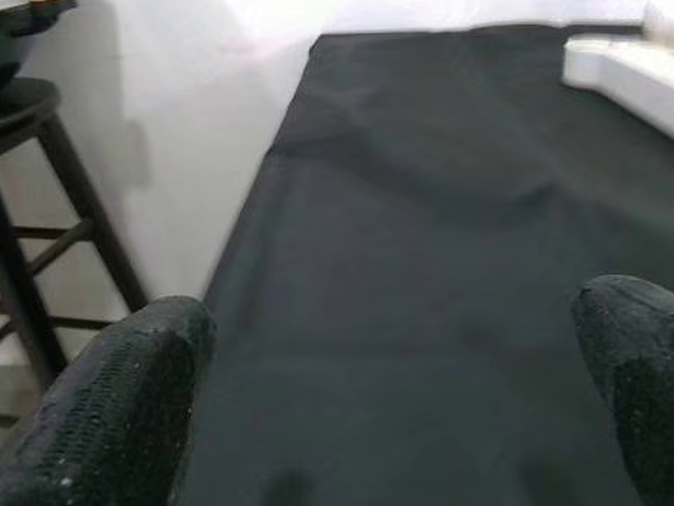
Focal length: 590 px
what depth is the black tabletop located at (441, 260) at
A rough figure will do.
roughly 29 cm
Could you estimate how far point (82, 88) is from the camera? A rough figure will do.
roughly 90 cm
distance camera point (451, 361)
A rough figure will do.
roughly 23 cm
